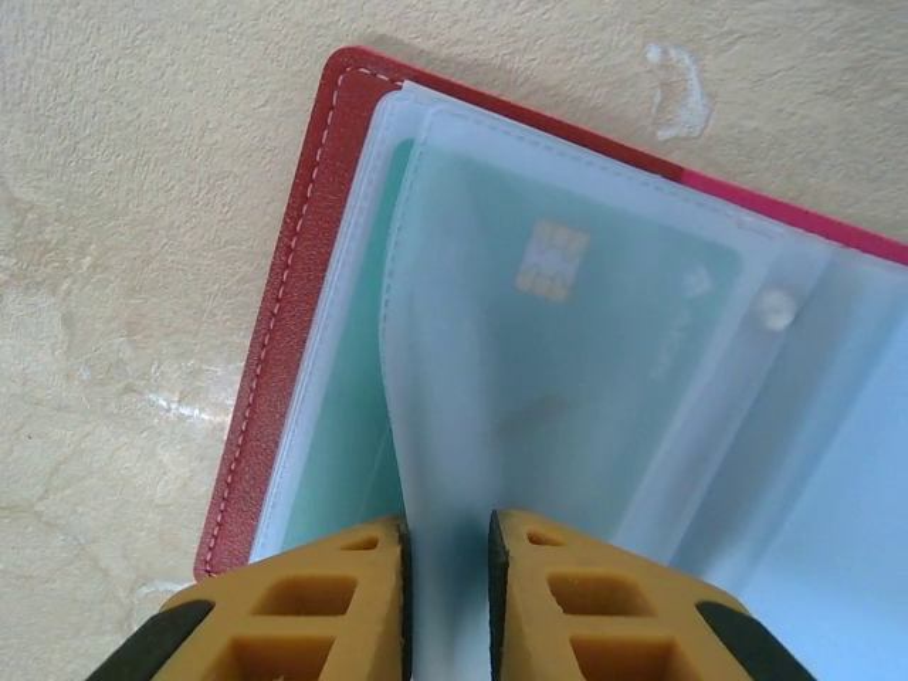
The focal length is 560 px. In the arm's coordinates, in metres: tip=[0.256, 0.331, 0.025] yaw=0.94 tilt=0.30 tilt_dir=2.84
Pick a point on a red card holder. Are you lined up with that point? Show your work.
Red card holder: pixel (277, 327)
Going straight down, the gripper lands at: (456, 529)
Offset right in the picture ~ -0.034 m
Offset up in the picture ~ 0.033 m
Picture right, in the arm's axes = (cos(yaw), sin(yaw)) = (cos(0.94), sin(0.94)) = (0.590, 0.808)
Picture up, in the arm's axes = (-sin(yaw), cos(yaw)) = (-0.808, 0.590)
Move = offset right * picture right + offset up * picture up = -0.034 * (0.590, 0.808) + 0.033 * (-0.808, 0.590) = (-0.047, -0.008) m
Target = tip + move = (0.256, 0.331) + (-0.047, -0.008) = (0.209, 0.323) m
Length of the move = sqrt((-0.047)**2 + (-0.008)**2) = 0.048 m
Lined up (within 0.02 m)? 0.048 >= 0.02, so no
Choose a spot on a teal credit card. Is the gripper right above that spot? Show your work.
Teal credit card: pixel (596, 327)
Going straight down, the gripper lands at: (456, 529)
Offset right in the picture ~ 0.023 m
Offset up in the picture ~ 0.035 m
Picture right, in the arm's axes = (cos(yaw), sin(yaw)) = (cos(0.94), sin(0.94)) = (0.590, 0.808)
Picture up, in the arm's axes = (-sin(yaw), cos(yaw)) = (-0.808, 0.590)
Move = offset right * picture right + offset up * picture up = 0.023 * (0.590, 0.808) + 0.035 * (-0.808, 0.590) = (-0.015, 0.039) m
Target = tip + move = (0.256, 0.331) + (-0.015, 0.039) = (0.241, 0.370) m
Length of the move = sqrt((-0.015)**2 + 0.039**2) = 0.042 m
Lined up (within 0.02 m)? 0.042 >= 0.02, so no
